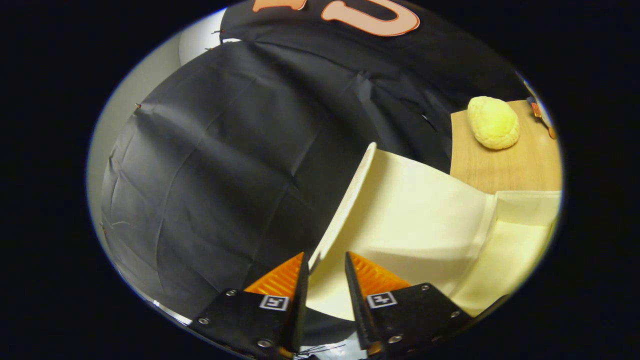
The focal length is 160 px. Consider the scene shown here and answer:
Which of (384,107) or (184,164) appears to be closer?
(184,164)

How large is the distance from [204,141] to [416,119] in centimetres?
88.0

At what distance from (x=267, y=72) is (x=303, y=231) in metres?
0.762

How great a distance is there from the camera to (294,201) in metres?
0.546

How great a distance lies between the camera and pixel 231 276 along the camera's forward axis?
17.91 inches

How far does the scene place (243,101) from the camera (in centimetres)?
50.2

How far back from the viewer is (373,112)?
23.12 inches

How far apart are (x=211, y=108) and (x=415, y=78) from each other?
0.872 m

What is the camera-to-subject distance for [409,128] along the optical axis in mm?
620

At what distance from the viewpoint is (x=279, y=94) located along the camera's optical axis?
20.86 inches

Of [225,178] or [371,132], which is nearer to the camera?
[225,178]

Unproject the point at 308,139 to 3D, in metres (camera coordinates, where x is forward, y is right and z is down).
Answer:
(0.561, -0.060, -0.193)

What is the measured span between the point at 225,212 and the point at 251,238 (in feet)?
0.433

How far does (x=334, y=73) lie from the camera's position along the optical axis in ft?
1.705

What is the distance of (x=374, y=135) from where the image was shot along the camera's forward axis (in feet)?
2.057

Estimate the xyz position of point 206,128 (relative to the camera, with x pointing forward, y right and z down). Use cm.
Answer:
(46.8, -45.4, -25.6)

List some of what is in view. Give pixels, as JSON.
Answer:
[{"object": "yellow shoe", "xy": [493, 122]}, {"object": "cream storage box lid", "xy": [350, 200]}]
